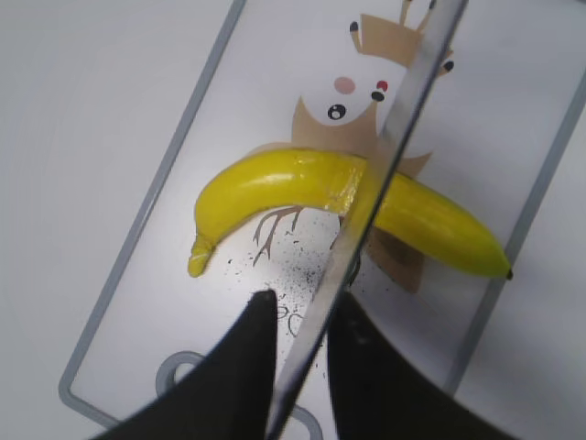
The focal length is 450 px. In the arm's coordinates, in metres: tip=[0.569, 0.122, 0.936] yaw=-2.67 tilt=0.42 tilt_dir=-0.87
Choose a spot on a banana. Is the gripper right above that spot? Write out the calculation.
Banana: pixel (308, 178)
Going straight down, the gripper lands at: (325, 273)
Offset right in the image ~ -0.009 m
Offset up in the image ~ 0.055 m
Image right, in the arm's axes = (cos(yaw), sin(yaw)) = (cos(-2.67), sin(-2.67)) = (-0.891, -0.454)
Image up, in the arm's axes = (-sin(yaw), cos(yaw)) = (0.454, -0.891)
Move = offset right * image right + offset up * image up = -0.009 * (-0.891, -0.454) + 0.055 * (0.454, -0.891) = (0.033, -0.045) m
Target = tip + move = (0.569, 0.122) + (0.033, -0.045) = (0.602, 0.077) m
Distance to move = sqrt(0.033**2 + (-0.045)**2) = 0.056 m
Lined up (within 0.02 m)? 0.056 >= 0.02, so no
